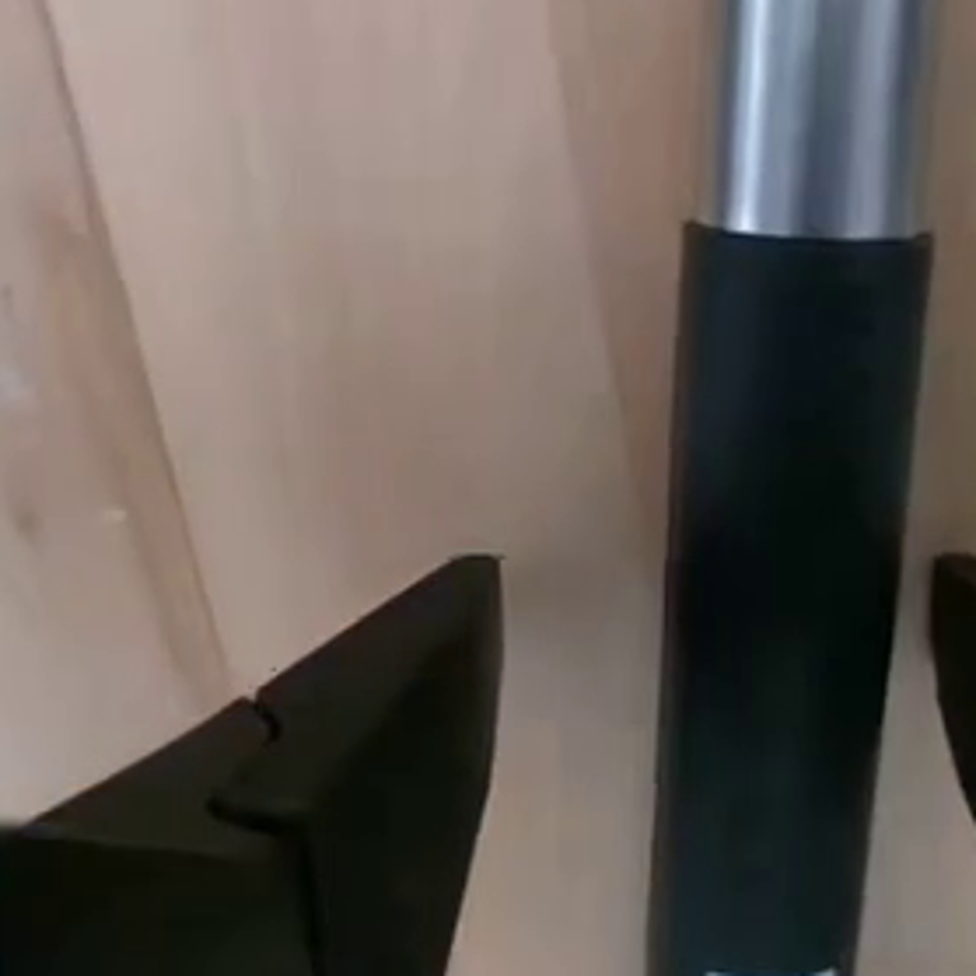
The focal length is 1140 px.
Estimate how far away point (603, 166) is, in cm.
9.6
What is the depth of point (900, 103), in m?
0.082
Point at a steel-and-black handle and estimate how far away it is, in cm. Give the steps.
Position in the image: (809, 250)
Edge pixels: (679, 397), (913, 413)
Apparent size = sqrt((913 - 679)^2 + (413 - 397)^2) = 235 px
Physical size ≈ 1.8 cm
Distance = focal length * physical size / apparent size = 1140 * 1.8 / 235 = 8.7 cm
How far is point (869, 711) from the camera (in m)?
0.094
